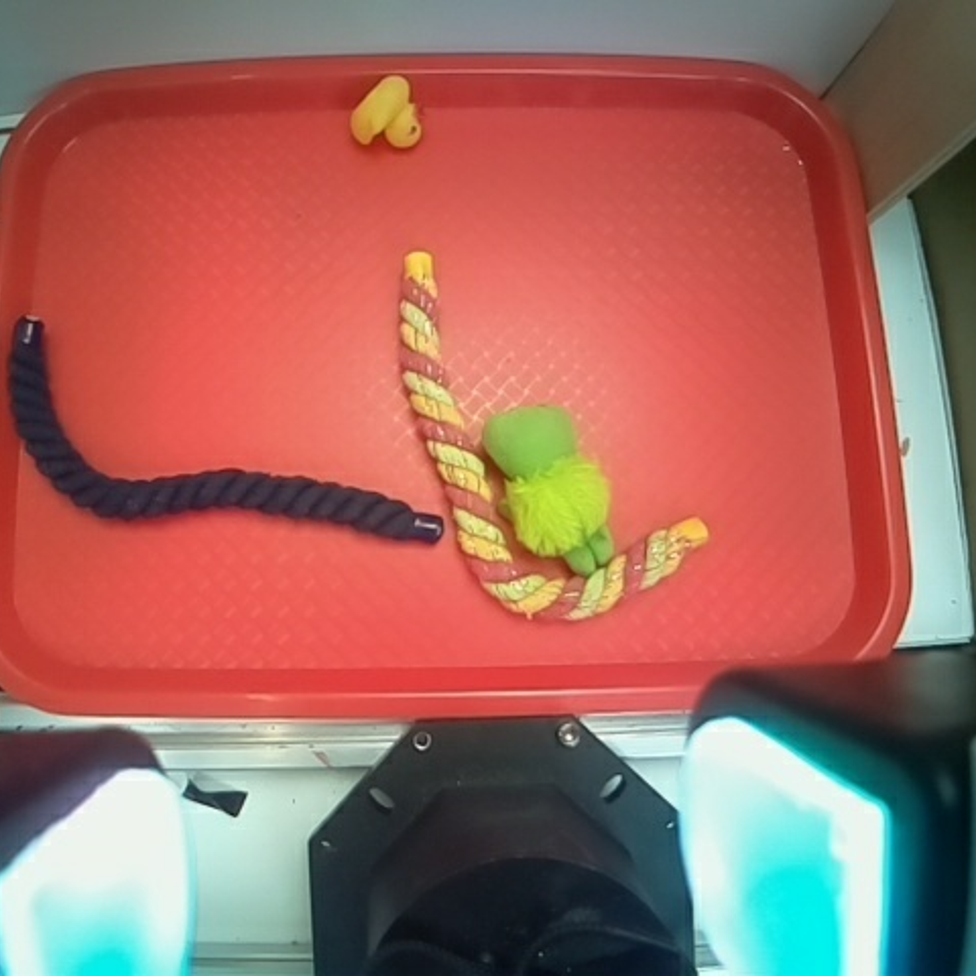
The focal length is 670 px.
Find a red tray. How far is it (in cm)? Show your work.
Location: (643, 228)
Edge pixels: (434, 59), (434, 714)
Span in the image = 714 − 59 = 655 px
Real span ≈ 29.1 cm
Distance = focal length × real span ÷ span in the image = 670 × 29.1 ÷ 655 = 29.8 cm
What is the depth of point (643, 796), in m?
0.259
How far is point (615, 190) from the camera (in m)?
0.303
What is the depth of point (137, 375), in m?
0.292
